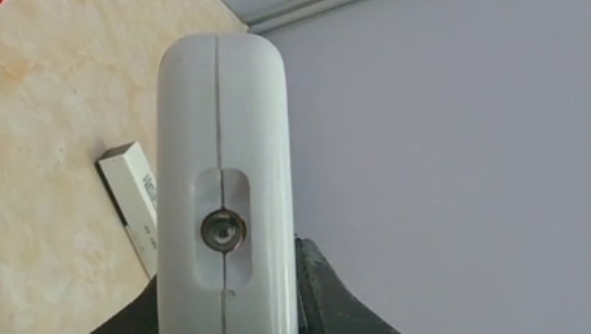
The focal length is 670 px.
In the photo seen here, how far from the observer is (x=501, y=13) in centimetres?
92.7

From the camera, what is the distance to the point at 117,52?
54.1 cm

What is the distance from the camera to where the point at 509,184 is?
884 mm

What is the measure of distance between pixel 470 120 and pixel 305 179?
0.238 meters

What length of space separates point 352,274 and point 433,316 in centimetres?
11.8

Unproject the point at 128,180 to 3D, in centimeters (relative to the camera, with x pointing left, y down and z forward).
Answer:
(11.6, 1.0, 46.0)

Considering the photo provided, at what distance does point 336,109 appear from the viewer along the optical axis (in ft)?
3.183

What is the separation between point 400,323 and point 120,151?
0.545m

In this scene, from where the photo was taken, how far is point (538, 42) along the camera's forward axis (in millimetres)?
904

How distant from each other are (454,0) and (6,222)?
75.0 centimetres

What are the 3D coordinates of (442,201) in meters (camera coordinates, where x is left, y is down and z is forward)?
(-0.192, 0.045, 0.905)

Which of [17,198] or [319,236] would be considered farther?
[319,236]

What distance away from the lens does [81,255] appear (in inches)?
16.30

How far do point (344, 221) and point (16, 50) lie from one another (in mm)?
600

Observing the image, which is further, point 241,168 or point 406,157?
point 406,157

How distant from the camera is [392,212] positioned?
3.018ft

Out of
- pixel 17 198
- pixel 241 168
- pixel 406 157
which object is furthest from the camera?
pixel 406 157

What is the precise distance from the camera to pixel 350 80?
0.973m

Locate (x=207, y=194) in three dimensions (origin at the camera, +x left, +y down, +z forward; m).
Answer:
(0.011, 0.003, 0.079)

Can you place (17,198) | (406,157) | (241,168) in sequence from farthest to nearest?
(406,157) > (17,198) > (241,168)

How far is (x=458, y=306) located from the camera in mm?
874
